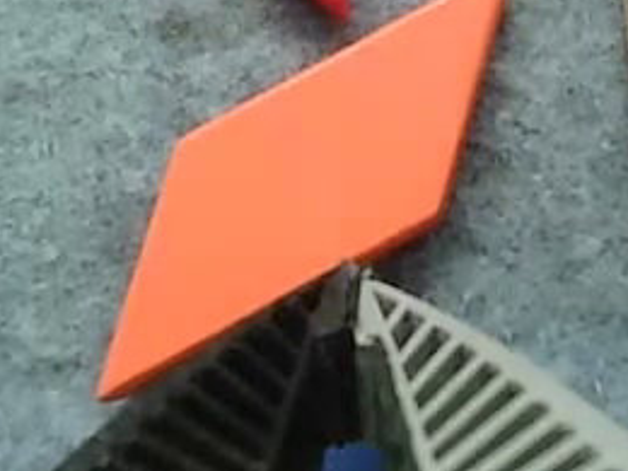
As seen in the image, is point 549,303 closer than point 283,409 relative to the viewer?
No

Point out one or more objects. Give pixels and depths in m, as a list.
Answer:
- orange parallelogram [307, 179]: 0.138 m

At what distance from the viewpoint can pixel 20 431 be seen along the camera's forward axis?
0.493ft

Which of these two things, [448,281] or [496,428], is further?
[448,281]

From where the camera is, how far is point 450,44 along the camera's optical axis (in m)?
0.14

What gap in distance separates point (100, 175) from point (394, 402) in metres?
0.07

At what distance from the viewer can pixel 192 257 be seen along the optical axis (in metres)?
0.14

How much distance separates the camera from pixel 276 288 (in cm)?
13.7

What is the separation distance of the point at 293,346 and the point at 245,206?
0.03 metres

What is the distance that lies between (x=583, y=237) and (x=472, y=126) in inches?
0.82

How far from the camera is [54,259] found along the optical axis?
152 millimetres

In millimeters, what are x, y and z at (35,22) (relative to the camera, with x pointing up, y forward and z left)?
(30, 157, 39)

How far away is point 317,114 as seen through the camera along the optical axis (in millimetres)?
139

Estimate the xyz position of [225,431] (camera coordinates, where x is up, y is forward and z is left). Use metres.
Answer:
(-0.018, 0.104, 0.008)

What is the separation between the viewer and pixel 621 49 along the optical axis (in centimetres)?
14.2

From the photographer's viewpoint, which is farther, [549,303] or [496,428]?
[549,303]

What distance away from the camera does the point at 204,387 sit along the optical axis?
10.9 cm
